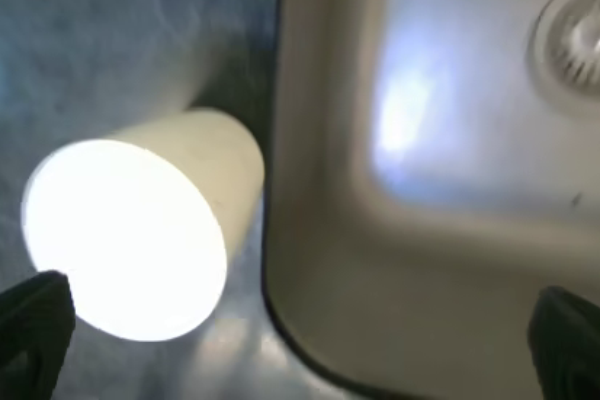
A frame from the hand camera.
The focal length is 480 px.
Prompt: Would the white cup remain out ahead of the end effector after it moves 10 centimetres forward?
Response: no

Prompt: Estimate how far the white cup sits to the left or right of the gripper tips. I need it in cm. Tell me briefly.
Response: Maybe 5.2 centimetres to the left.

